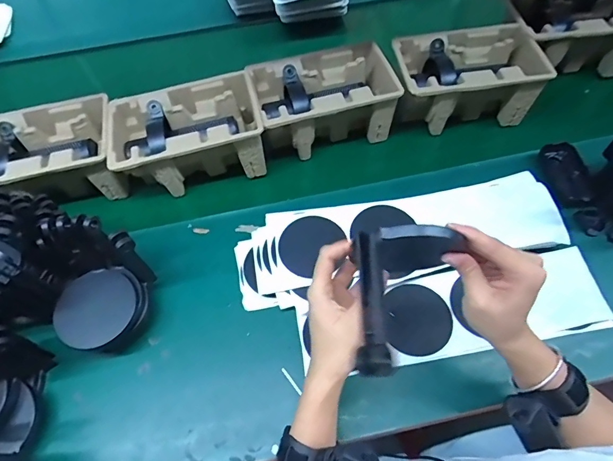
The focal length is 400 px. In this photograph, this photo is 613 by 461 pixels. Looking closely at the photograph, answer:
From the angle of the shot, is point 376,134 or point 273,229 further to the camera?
point 376,134

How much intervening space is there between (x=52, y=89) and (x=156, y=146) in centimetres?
100.0

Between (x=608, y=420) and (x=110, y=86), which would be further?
(x=110, y=86)

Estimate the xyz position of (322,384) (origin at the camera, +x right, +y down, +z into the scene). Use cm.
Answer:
(1.4, 14.1, 36.2)

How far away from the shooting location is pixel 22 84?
49.52 inches

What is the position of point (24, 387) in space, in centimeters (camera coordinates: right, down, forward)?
(-33.9, 18.8, 47.5)

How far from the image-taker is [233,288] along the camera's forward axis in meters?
0.56

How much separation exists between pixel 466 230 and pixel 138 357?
0.43 metres

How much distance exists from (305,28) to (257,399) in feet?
2.60

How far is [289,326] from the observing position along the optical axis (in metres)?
0.51

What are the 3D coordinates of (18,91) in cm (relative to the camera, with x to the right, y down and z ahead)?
(-92.2, -44.4, 126.7)

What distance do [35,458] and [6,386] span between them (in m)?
0.09

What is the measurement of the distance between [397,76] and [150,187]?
441mm

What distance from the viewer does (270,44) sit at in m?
0.94

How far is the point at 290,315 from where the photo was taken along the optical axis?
0.52 metres

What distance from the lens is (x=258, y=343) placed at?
1.700 feet

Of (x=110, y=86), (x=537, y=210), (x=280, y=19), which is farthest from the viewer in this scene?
(x=110, y=86)

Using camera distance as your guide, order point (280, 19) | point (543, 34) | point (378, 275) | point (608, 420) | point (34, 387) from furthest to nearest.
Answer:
point (280, 19), point (543, 34), point (34, 387), point (608, 420), point (378, 275)

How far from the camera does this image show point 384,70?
639 millimetres

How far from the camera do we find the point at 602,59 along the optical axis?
2.345ft

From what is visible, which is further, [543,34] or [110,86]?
[110,86]

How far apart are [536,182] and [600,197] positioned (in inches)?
3.42

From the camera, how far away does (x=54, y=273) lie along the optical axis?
1.643ft
